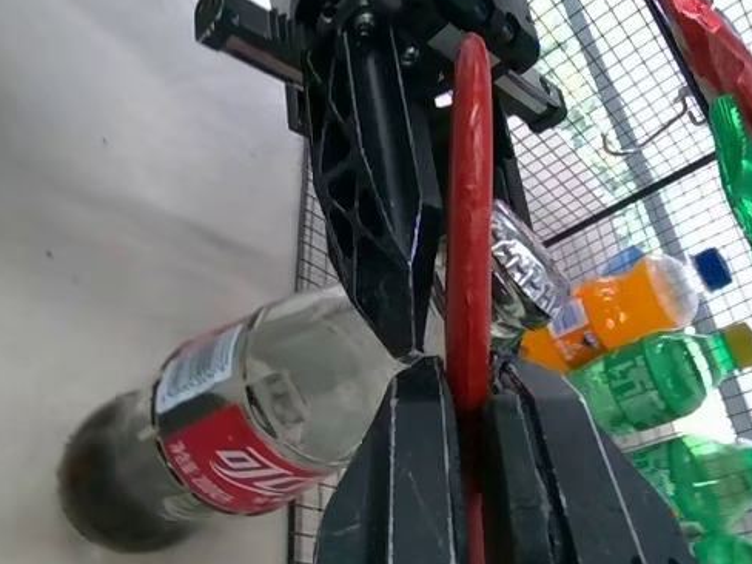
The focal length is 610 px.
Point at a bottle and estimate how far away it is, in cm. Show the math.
Position in the image: (649, 382)
Edges: (652, 334), (686, 415)
Span in the image = sqrt((686 - 652)^2 + (415 - 334)^2) = 88 px
Physical span: about 5.5 cm
Distance from the camera = focal length * physical span / span in the image = 610 * 5.5 / 88 = 38.1 cm
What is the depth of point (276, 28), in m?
0.15
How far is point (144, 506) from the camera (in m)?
0.19
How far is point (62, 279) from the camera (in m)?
0.24
